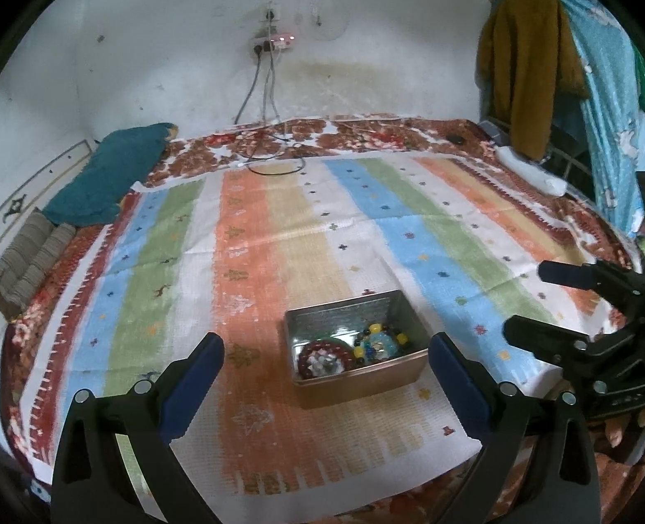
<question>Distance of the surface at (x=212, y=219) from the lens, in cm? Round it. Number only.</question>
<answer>53</answer>
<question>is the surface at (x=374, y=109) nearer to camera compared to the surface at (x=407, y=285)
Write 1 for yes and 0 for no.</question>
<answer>0</answer>
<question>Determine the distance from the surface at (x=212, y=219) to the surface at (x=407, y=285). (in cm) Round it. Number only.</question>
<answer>43</answer>
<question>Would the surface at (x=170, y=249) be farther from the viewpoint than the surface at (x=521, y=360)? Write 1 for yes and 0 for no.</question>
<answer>1</answer>
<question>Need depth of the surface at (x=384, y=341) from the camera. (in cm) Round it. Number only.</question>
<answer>30</answer>
